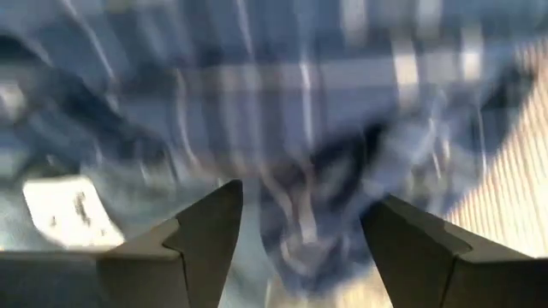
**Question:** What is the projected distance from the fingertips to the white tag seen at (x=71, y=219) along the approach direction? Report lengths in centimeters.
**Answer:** 2.3 cm

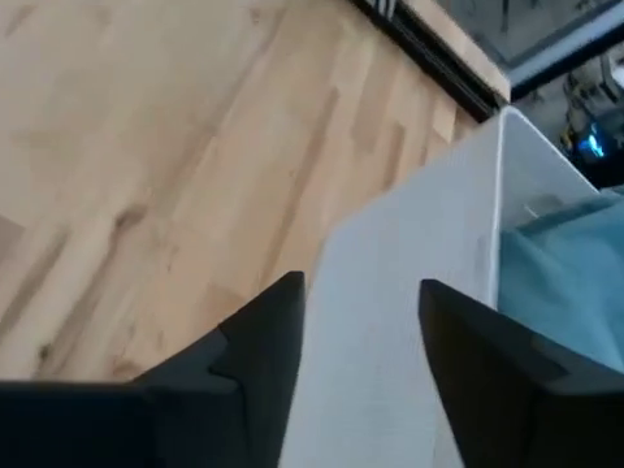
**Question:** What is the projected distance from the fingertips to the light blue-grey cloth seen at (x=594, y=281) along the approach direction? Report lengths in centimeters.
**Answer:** 18.2 cm

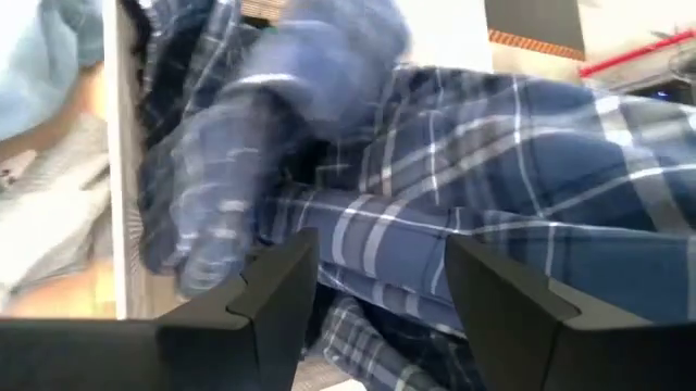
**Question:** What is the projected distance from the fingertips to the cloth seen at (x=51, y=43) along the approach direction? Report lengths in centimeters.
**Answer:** 20.2 cm

